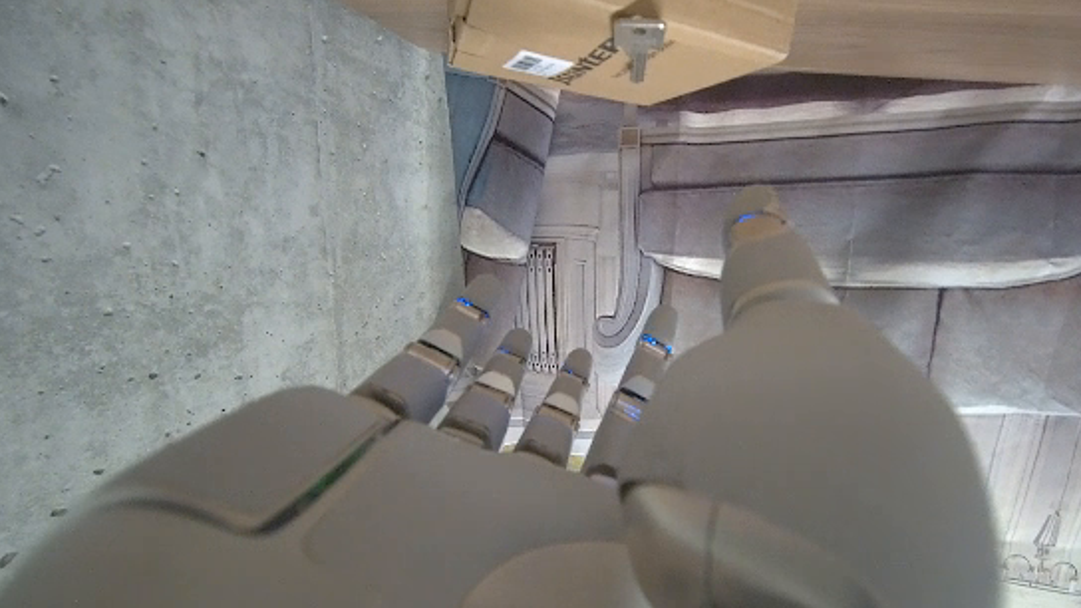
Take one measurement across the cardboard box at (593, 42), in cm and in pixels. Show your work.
Actual size ≈ 17.5 cm
Edge pixels: (452, 42), (789, 42)
Apparent size = 789 - 452 = 337 px
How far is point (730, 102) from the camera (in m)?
0.55
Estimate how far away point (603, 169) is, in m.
0.58
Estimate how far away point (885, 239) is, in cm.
55.3
